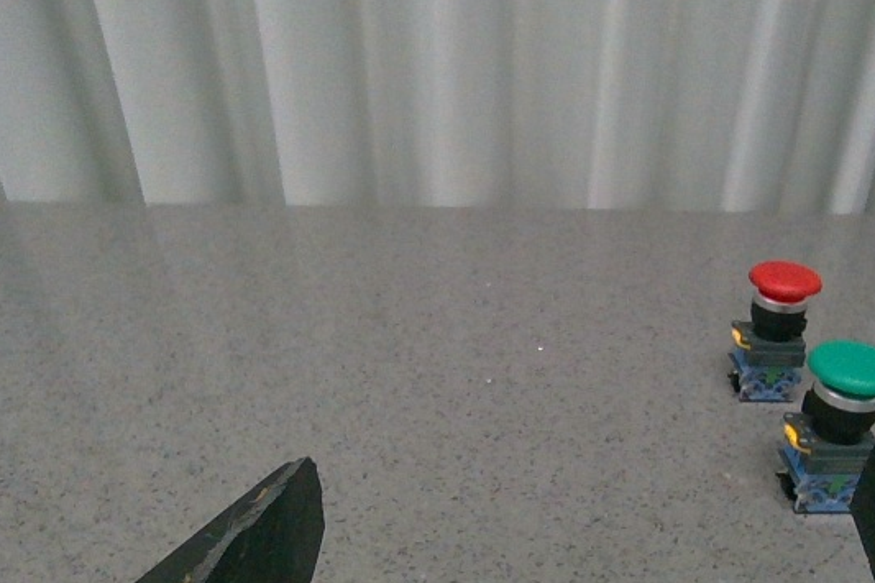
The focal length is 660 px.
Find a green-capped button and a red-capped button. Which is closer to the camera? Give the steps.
Green-capped button: pixel (856, 368), depth ≈ 27.3 cm
Red-capped button: pixel (783, 281), depth ≈ 35.0 cm
Comparison: 27.3 < 35.0
Closer: green-capped button
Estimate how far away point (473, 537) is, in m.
0.287
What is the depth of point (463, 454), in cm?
33.7
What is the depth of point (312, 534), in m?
0.096
